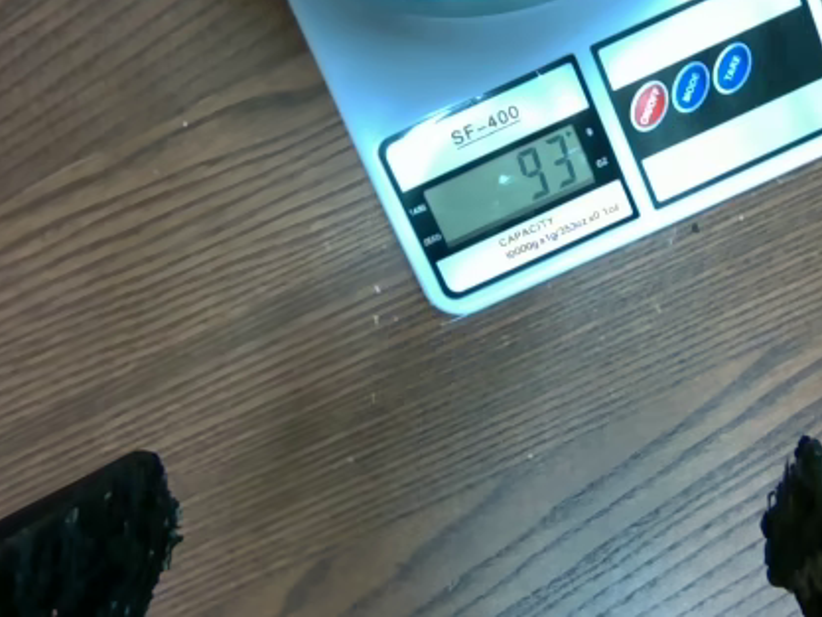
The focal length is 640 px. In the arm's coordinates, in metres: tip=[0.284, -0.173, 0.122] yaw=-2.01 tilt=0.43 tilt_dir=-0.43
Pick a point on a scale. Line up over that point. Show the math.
Scale: at (558, 123)
Going straight down, the gripper lands at: (484, 350)
Gap right in the picture ≈ 0.023 m
Gap up in the picture ≈ 0.075 m
Picture right, in the arm's axes = (cos(yaw), sin(yaw)) = (cos(-2.01), sin(-2.01)) = (-0.425, -0.905)
Picture up, in the arm's axes = (-sin(yaw), cos(yaw)) = (0.905, -0.425)
Move = gap right * picture right + gap up * picture up = 0.023 * (-0.425, -0.905) + 0.075 * (0.905, -0.425) = (0.058, -0.053) m
Goal = tip + move = (0.284, -0.173) + (0.058, -0.053) = (0.342, -0.226) m
Distance to move = sqrt(0.058^2 + (-0.053)^2) = 0.079 m
Already lined up (within 0.02 m)? 0.079 >= 0.02, so no
